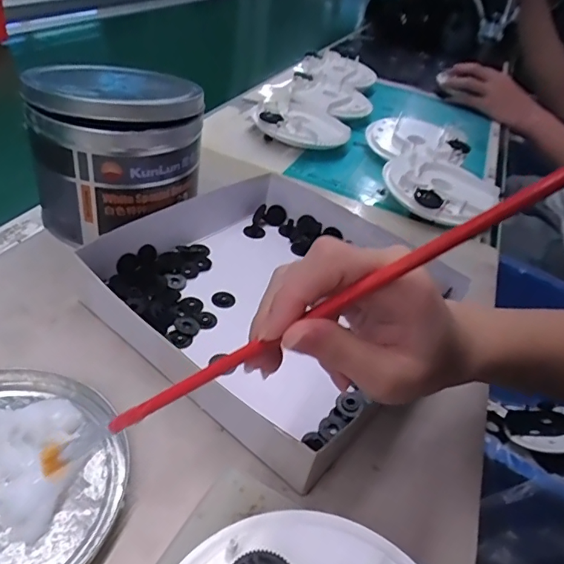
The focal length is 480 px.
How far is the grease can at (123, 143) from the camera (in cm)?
38.1
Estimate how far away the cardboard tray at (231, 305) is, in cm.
35.8
